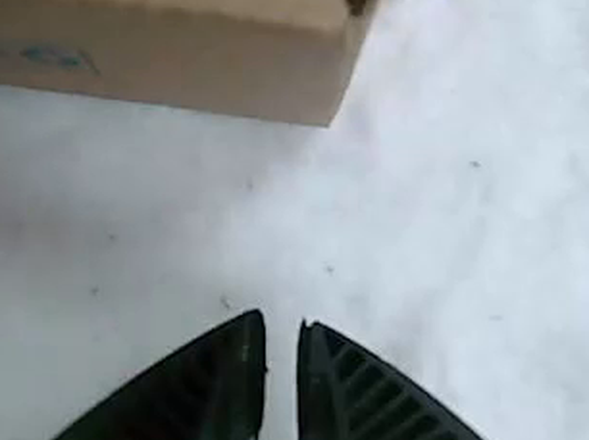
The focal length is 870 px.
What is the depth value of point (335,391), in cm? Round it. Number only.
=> 12
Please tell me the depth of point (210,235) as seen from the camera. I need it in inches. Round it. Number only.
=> 6
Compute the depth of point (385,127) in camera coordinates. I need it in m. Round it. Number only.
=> 0.17
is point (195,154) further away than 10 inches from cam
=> No.
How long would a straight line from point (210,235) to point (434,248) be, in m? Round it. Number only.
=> 0.04
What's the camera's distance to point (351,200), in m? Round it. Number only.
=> 0.16
